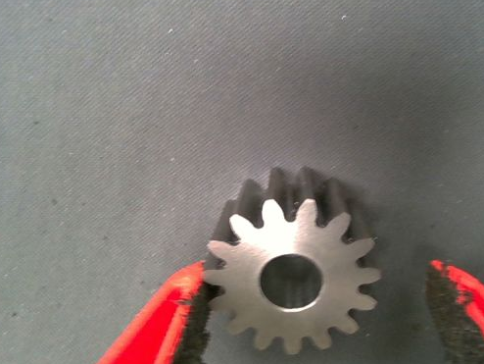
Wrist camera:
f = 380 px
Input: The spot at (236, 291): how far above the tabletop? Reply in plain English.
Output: Relative to the tabletop, the height of the spot at (236, 291) is 2.5 cm.
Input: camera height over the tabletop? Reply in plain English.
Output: The camera is 10.1 cm above the tabletop.
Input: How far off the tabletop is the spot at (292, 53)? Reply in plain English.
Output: Relative to the tabletop, the height of the spot at (292, 53) is 0.0 cm.
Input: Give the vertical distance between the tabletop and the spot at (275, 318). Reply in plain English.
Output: Measured up from the tabletop, the spot at (275, 318) is at 2.5 cm.
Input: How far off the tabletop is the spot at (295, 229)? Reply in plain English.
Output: Relative to the tabletop, the height of the spot at (295, 229) is 2.5 cm.
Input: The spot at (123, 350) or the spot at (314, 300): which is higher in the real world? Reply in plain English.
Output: The one that's higher is the spot at (123, 350).
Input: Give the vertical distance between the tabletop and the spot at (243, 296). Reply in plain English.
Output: The spot at (243, 296) is 2.5 cm above the tabletop.
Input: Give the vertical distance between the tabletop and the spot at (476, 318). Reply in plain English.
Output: The spot at (476, 318) is 4.0 cm above the tabletop.
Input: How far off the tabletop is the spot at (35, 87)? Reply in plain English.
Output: The spot at (35, 87) is 0.0 cm above the tabletop.
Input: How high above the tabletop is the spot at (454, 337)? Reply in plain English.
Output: Relative to the tabletop, the height of the spot at (454, 337) is 3.6 cm.
